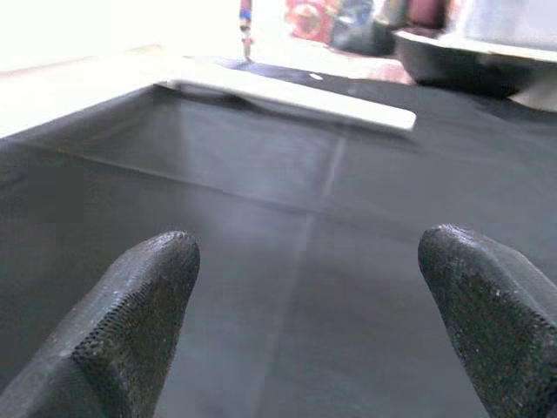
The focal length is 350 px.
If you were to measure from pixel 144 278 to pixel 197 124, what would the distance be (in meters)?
0.377

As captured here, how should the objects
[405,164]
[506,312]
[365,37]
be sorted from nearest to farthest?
1. [506,312]
2. [405,164]
3. [365,37]

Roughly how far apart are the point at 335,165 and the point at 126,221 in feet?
0.695

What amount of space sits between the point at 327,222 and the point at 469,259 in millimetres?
199

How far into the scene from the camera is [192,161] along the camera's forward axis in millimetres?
342

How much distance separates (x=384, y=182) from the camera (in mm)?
347

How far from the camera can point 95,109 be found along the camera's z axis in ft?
1.428

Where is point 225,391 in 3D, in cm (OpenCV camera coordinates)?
(-2.4, 8.2, 15.6)

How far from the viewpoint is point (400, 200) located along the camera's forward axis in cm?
32.0

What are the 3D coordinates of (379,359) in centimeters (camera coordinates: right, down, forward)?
(4.9, 7.6, 17.5)

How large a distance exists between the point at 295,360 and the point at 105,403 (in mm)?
128

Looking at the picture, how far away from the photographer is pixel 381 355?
0.177 meters

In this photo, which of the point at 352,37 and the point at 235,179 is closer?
the point at 235,179

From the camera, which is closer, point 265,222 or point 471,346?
point 471,346

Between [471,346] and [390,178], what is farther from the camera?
[390,178]

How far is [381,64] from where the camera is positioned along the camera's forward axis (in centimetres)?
102.0

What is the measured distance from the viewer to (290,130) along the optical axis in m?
0.441

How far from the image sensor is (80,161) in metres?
0.320

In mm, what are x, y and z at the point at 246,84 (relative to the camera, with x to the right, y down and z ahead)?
(-47, -172, 502)

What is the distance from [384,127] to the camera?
470 mm

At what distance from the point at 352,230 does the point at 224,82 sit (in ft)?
1.100

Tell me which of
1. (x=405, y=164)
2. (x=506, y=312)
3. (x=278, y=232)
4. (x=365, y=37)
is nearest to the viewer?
(x=506, y=312)

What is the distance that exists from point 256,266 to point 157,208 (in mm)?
95
